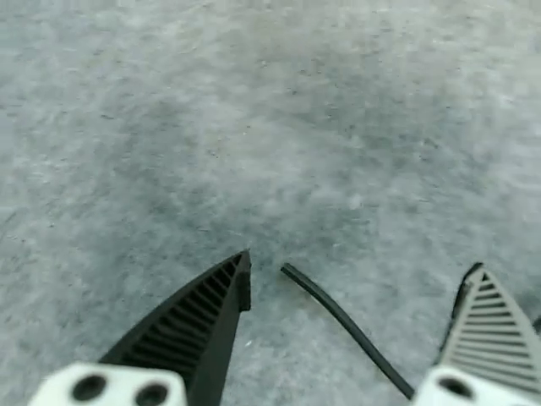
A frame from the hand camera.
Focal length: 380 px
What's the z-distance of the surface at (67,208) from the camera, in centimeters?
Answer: 20.9 centimeters
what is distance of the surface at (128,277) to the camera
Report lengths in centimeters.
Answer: 18.9 centimeters
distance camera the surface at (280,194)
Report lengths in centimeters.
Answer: 19.6 centimeters
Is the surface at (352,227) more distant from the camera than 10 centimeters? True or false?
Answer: true
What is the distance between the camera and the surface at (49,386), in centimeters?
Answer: 7.0 centimeters
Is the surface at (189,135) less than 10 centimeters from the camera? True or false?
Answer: false
